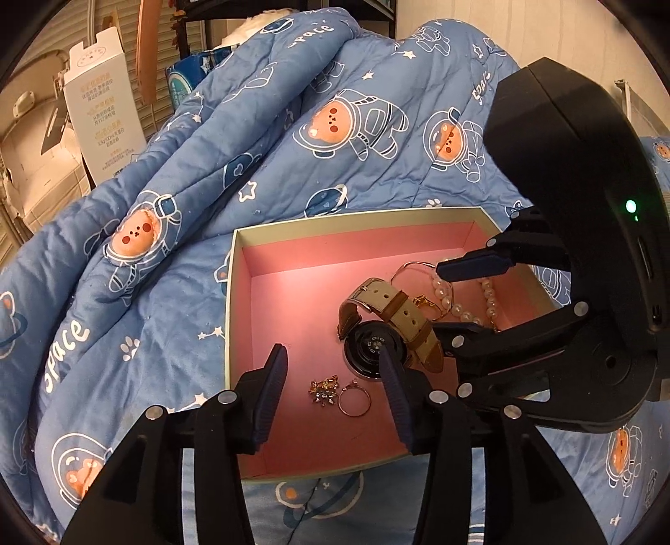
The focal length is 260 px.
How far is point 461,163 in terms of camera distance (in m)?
0.264

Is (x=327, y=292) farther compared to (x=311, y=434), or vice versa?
(x=327, y=292)

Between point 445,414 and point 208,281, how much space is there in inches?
7.34

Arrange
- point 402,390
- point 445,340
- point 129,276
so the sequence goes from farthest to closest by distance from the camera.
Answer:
point 129,276 → point 445,340 → point 402,390

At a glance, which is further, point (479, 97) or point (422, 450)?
point (479, 97)

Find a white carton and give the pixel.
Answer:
(104,109)

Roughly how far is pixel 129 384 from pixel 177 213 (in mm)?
135

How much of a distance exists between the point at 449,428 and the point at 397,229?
15.8 centimetres

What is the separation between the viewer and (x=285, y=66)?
0.190 meters

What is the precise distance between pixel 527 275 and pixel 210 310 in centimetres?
23.2

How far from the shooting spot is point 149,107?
30.08 inches

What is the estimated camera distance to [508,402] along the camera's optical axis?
0.065 metres

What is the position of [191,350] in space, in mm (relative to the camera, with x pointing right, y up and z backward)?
(-96, -46, -149)

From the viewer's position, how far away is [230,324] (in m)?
0.119

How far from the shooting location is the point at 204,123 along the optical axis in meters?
0.177

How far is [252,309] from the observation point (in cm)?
17.9

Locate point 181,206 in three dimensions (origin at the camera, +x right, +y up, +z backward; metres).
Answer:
(-0.122, 0.060, -0.173)

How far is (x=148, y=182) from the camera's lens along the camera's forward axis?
0.165 m
